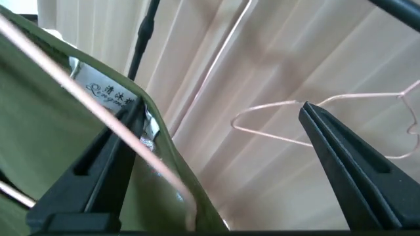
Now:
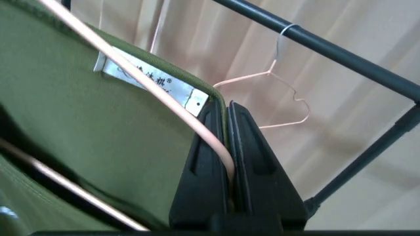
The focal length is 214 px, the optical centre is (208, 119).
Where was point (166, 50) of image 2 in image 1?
[245, 41]
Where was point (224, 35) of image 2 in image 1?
[319, 35]
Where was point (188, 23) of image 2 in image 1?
[280, 14]
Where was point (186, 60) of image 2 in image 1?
[264, 55]
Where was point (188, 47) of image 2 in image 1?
[271, 41]
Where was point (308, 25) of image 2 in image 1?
out of view
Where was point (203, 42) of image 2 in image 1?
[291, 39]
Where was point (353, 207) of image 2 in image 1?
out of view
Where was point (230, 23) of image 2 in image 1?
[331, 23]
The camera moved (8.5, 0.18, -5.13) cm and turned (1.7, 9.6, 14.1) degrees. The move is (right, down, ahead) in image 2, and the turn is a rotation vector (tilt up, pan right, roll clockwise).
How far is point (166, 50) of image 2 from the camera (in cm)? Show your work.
In image 1: (245, 41)
Lens distortion: small
Corrected for the turn = (245, 41) rotated by (-1.7, -9.6, -14.1) degrees = (190, 46)
Shift in x = 190 - 166 = 24 px
Pixels from centre = 190 - 208 = -18 px
Depth = (focal length * move right - pixels from centre * move ahead) / shift = (214 * 8.5 - (-18) * (-5.13)) / 24 = (1819 - 92.34) / 24 = 1726.66 / 24 = 71.9 cm
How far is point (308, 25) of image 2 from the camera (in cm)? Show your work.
In image 1: out of view, so can't triangulate
Estimated depth ≈ 57.7 cm
